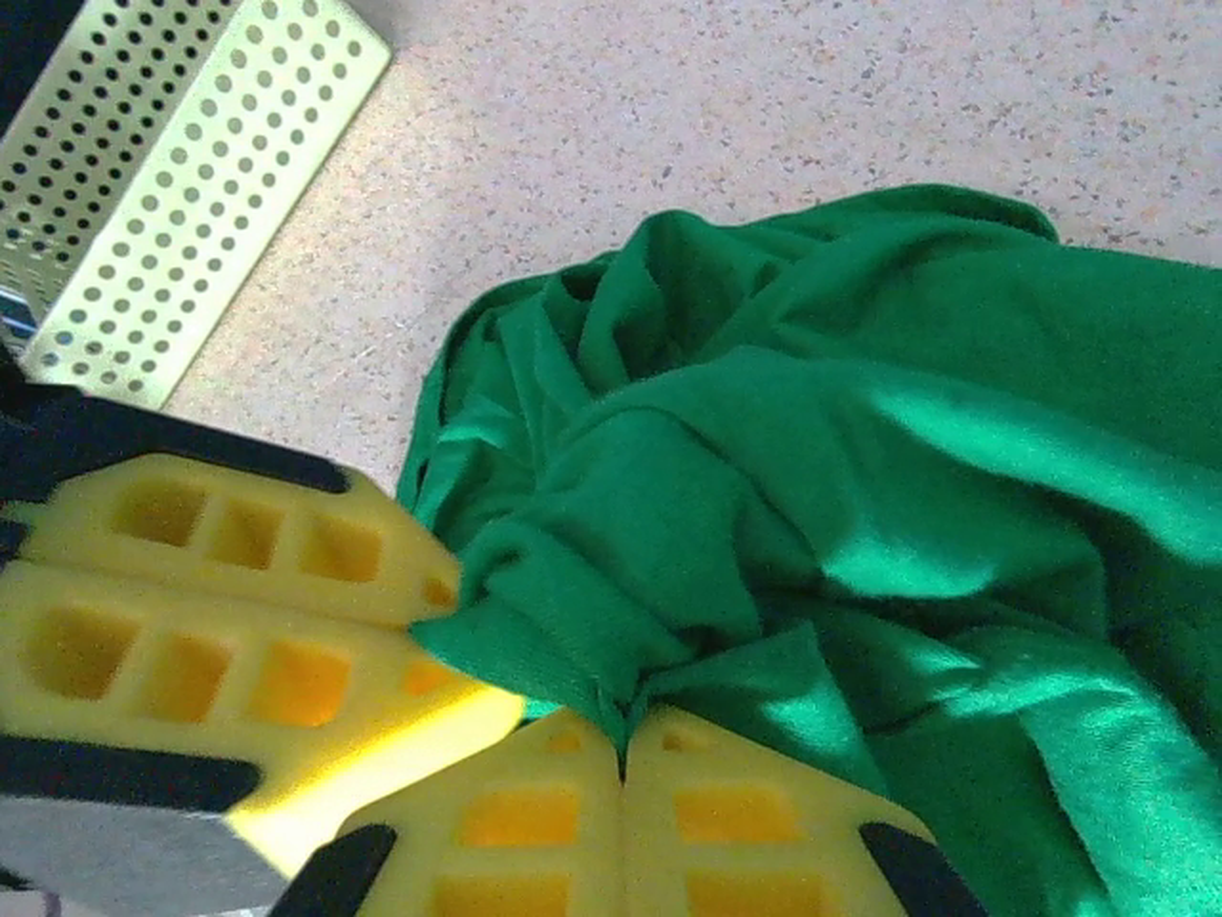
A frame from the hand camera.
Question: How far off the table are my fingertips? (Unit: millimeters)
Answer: 158 mm

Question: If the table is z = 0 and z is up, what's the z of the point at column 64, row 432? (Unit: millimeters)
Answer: 200 mm

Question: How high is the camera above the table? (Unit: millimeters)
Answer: 246 mm

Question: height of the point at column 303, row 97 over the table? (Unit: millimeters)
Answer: 33 mm

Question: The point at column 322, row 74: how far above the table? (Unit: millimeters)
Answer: 32 mm

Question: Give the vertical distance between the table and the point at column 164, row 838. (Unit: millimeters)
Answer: 192 mm

